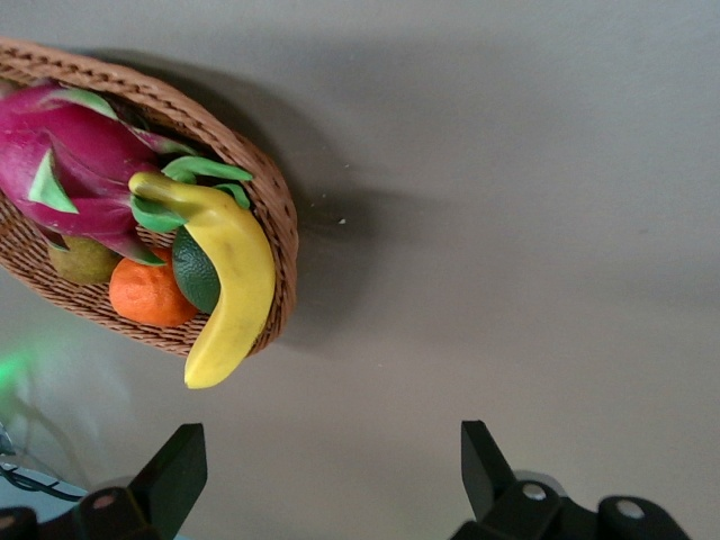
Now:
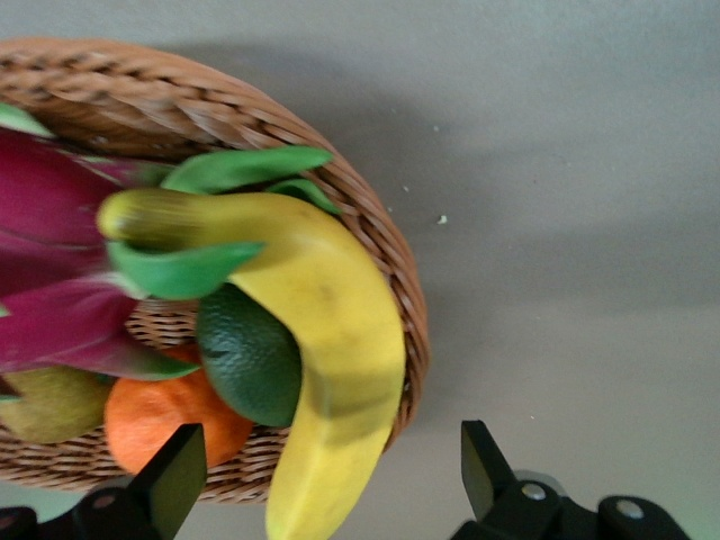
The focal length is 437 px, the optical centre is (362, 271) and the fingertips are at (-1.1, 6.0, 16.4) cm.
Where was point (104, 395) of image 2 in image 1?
[113, 264]
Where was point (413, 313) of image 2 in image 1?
[287, 272]
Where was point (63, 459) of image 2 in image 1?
[80, 296]
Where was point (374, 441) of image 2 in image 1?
[248, 333]
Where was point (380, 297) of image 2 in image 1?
[259, 257]
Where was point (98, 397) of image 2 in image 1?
[109, 264]
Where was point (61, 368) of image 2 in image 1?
[93, 241]
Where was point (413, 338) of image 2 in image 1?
[286, 286]
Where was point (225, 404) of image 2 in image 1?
[179, 290]
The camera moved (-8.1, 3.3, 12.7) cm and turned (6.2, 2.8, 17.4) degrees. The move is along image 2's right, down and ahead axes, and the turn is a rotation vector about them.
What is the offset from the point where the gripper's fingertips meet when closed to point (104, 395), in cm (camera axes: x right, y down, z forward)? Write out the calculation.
Same point in image 1: (113, 264)
Lens distortion: small
Corrected for the turn = (113, 264) rotated by (-6.2, -2.8, -17.4) degrees = (98, 393)
Shift in x = 98 - 104 = -6 px, too small to triangulate
Depth ≈ 24.0 cm
Right of the camera ≈ -14.4 cm
Down from the camera ≈ 6.9 cm
Offset = (right, down, depth) - fingertips = (-14.4, 6.9, 24.0) - (-1.1, 6.0, 16.4) = (-13.3, 0.9, 7.6) cm
Between the fingers? no
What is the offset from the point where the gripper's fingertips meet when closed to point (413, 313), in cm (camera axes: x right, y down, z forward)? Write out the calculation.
Same point in image 1: (287, 272)
Lens distortion: small
Corrected for the turn = (287, 272) rotated by (-6.2, -2.8, -17.4) degrees = (275, 345)
Shift in x = 275 - 413 = -138 px
Pixels from centre = 275 - 362 = -87 px
Depth = (focal length · move right - pixels from centre · move ahead) / shift = (437 · (-8.1) - (-87) · 12.7) / (-138) = (-3539.7 - (-1104.9)) / (-138) = -2434.8 / (-138) = 17.6 cm
Right of the camera = (x - centre x) · depth / focal length = (413 - 362) · 17.6 / 437 = 2.1 cm
Down from the camera = (y - centre y) · depth / focal length = (313 - 271) · 17.6 / 437 = 1.7 cm
Offset = (right, down, depth) - fingertips = (2.1, 1.7, 17.6) - (-1.1, 6.0, 16.4) = (3.2, -4.3, 1.2) cm
Between the fingers? no
